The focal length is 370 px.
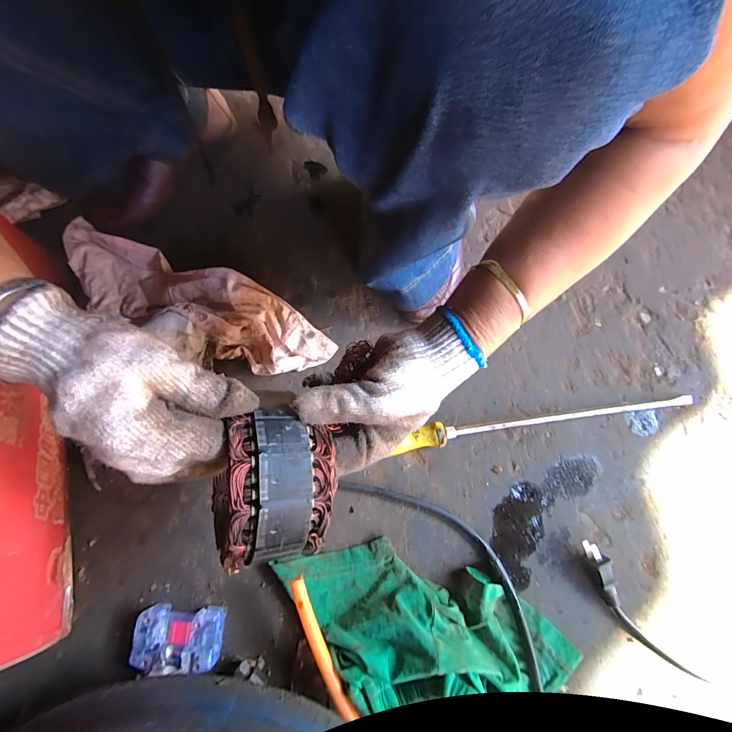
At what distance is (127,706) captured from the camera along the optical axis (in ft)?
0.970

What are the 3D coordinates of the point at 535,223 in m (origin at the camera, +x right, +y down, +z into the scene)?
(0.112, -0.094, 0.244)

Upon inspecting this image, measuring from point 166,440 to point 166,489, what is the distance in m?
0.230

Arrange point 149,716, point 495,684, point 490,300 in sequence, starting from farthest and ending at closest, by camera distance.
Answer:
point 495,684
point 149,716
point 490,300

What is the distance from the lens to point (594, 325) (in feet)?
1.518

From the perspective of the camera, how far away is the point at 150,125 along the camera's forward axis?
1.354 feet

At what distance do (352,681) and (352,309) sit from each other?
0.372m

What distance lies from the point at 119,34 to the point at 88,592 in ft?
1.661

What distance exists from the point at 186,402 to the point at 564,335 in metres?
0.429

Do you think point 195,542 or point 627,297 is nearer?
point 195,542

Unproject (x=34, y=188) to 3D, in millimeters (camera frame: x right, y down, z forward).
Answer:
(-435, -233, 483)

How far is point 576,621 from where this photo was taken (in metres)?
0.359

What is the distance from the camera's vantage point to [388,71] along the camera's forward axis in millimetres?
122

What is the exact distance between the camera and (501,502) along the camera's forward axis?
394 millimetres

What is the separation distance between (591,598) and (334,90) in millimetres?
468

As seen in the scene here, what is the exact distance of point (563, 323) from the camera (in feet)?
1.515

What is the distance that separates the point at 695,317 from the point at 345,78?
53.4cm

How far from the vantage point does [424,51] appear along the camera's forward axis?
4.14 inches

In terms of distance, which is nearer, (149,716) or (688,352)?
(149,716)

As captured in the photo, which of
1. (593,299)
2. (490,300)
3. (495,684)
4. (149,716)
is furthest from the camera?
(593,299)

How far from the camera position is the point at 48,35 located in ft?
0.911

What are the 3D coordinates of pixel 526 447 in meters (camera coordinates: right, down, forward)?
(0.180, 0.091, 0.413)
